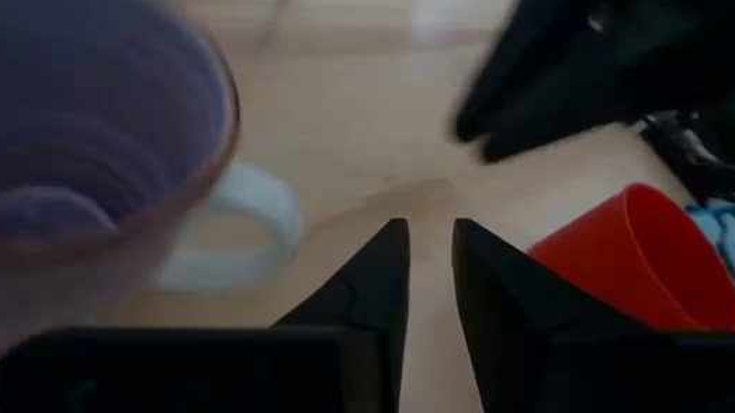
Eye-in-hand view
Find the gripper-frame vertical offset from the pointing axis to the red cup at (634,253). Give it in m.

0.056 m down

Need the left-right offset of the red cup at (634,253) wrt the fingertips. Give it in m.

0.102 m to the right

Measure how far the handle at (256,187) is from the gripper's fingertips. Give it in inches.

around 2.5 in

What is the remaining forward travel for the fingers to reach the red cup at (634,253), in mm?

around 88 mm

